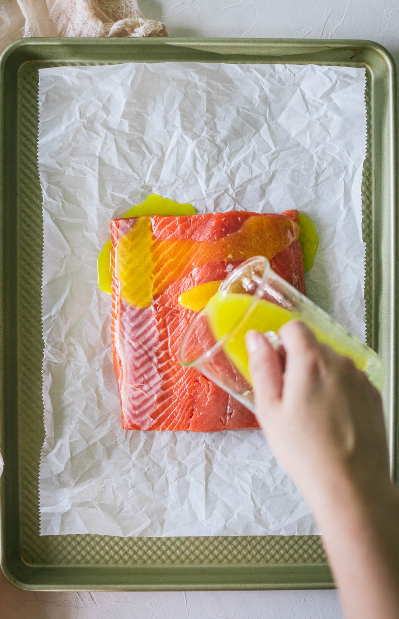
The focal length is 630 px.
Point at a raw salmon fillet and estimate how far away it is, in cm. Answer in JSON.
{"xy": [168, 320], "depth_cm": 50.1}
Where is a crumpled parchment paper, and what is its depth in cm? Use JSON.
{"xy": [201, 170], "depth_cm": 52.4}
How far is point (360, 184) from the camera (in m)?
0.521
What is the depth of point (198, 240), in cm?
50.0
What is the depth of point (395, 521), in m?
0.286
